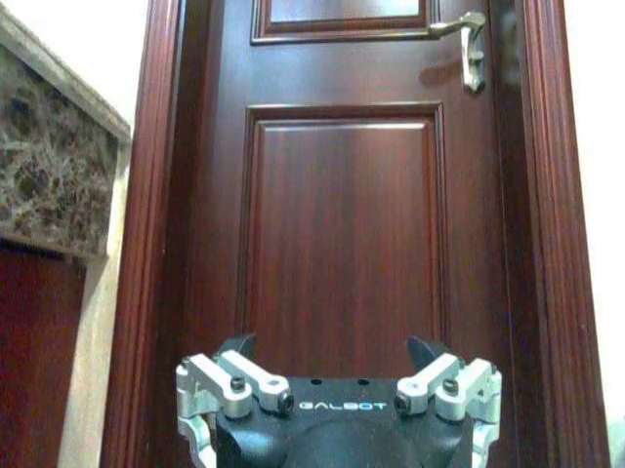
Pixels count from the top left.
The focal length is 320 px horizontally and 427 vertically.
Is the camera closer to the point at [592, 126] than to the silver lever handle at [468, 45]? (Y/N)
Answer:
Y
